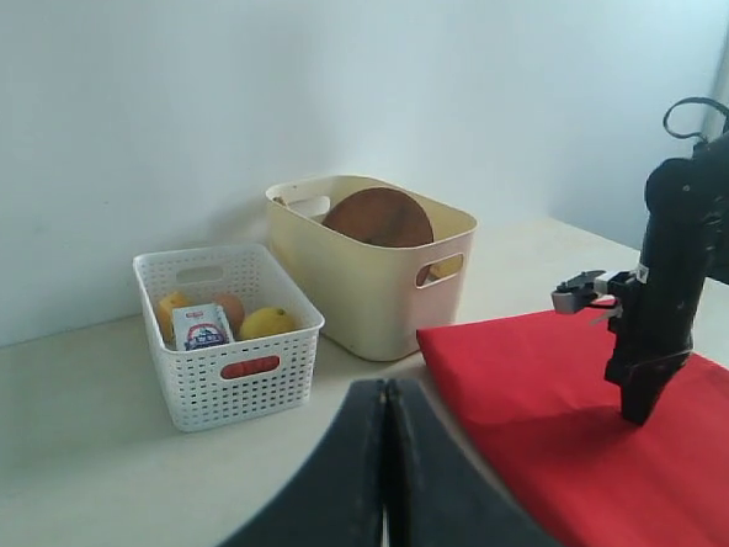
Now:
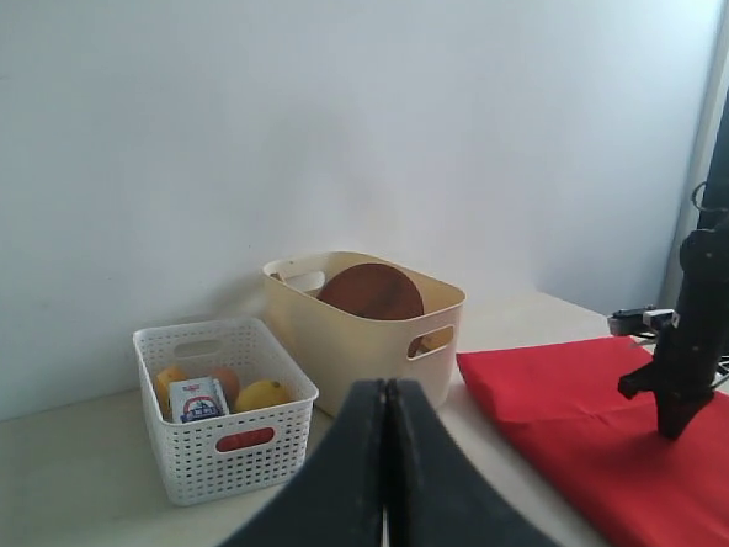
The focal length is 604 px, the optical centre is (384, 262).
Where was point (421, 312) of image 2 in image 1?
[431, 239]
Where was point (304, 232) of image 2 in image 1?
[308, 154]
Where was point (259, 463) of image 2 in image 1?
[264, 390]
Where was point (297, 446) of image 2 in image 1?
[303, 374]
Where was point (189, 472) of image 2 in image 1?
[193, 399]
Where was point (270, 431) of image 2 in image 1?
[275, 359]
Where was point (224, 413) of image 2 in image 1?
[229, 340]
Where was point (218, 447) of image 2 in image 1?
[223, 375]
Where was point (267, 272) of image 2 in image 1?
[270, 197]
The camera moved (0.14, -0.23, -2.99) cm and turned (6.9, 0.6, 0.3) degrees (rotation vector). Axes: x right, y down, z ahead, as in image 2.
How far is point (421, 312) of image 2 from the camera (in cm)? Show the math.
Match in image 1: (431, 239)
Lens distortion: small
Without the rotation = (431, 239) rotated by (-6.9, -0.6, -0.3) degrees = (425, 312)
Shift in x = 425 - 421 = 4 px, too small to triangulate
Estimated depth ~ 71.4 cm
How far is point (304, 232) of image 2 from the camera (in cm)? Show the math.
Match in image 1: (308, 154)
Lens distortion: small
Without the rotation = (308, 154) rotated by (-6.9, -0.6, -0.3) degrees = (302, 228)
Shift in y = 228 - 232 = -4 px, too small to triangulate
Estimated depth ~ 82.7 cm
